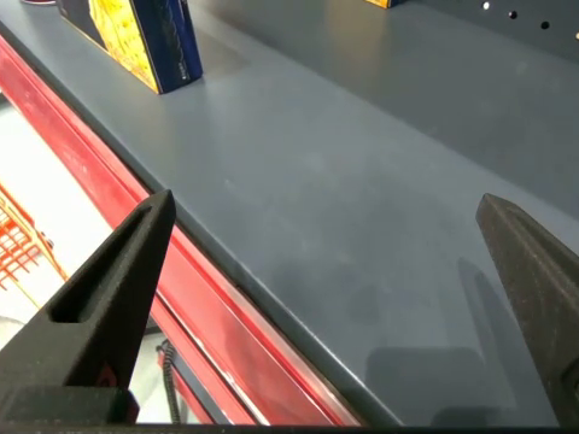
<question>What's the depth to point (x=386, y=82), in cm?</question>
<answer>27.8 centimeters</answer>
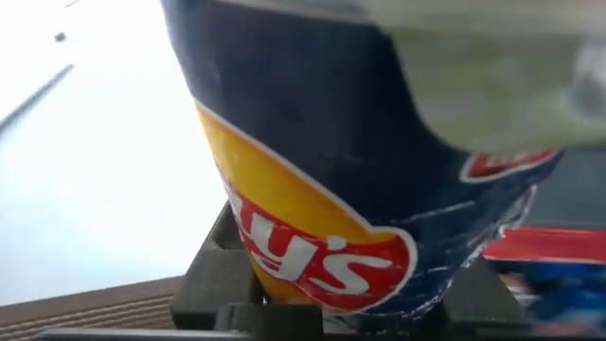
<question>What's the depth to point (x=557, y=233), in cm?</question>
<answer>34.4 centimeters</answer>
